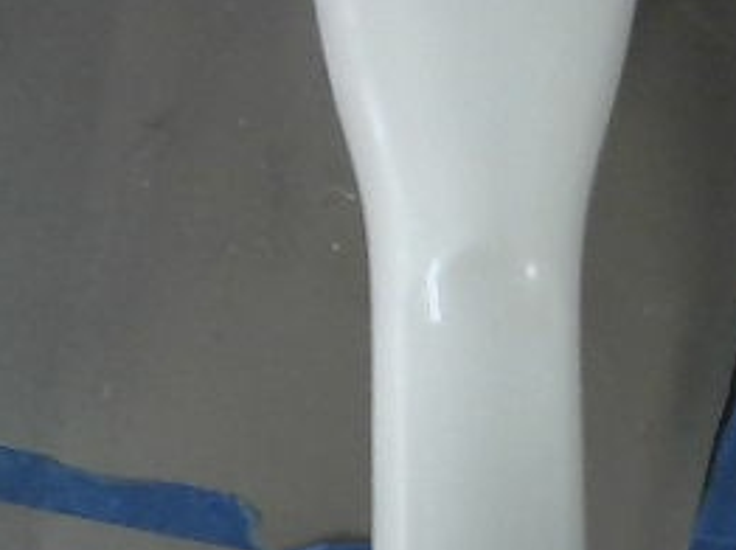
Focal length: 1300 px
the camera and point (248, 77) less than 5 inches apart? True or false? False.
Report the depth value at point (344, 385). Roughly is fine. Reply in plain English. That's 9 inches.
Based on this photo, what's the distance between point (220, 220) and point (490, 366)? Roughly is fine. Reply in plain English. ~4 inches
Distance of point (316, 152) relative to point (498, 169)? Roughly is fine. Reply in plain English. Around 4 inches.
